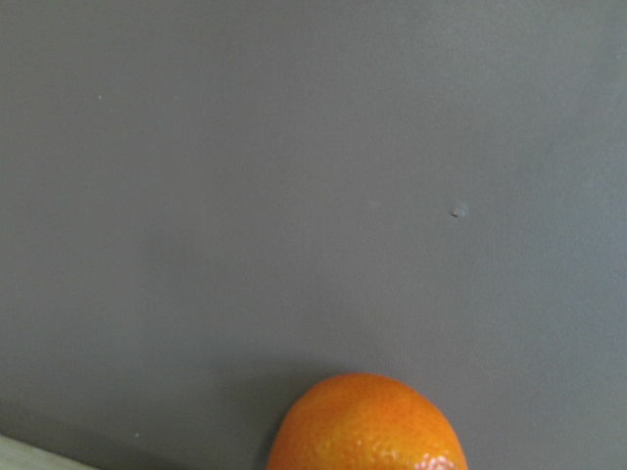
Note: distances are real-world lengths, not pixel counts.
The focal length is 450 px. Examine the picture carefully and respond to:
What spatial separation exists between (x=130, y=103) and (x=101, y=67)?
20 mm

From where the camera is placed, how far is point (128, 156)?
0.194 m

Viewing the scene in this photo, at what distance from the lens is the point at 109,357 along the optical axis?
19.6cm

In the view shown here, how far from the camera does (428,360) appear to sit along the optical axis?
191 mm

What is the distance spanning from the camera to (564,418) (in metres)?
0.190

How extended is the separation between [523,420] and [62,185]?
0.221 m

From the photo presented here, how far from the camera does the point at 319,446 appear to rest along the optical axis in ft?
0.476

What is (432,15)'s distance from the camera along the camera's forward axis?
19.0 cm

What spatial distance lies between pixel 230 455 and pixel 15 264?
0.410 feet

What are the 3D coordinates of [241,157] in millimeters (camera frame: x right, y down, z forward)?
(-31, -33, 193)

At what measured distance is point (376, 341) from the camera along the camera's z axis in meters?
0.192

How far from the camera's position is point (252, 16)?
192 millimetres

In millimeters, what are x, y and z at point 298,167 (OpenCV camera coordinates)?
(-7, -28, 192)

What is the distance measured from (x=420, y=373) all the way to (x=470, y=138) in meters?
0.101

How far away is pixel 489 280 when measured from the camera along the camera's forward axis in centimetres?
19.0

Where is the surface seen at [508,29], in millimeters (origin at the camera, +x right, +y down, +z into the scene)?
(81, -85, 189)

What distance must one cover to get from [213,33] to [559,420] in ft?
0.721

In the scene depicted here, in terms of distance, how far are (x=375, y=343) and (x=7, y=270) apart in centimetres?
16.3
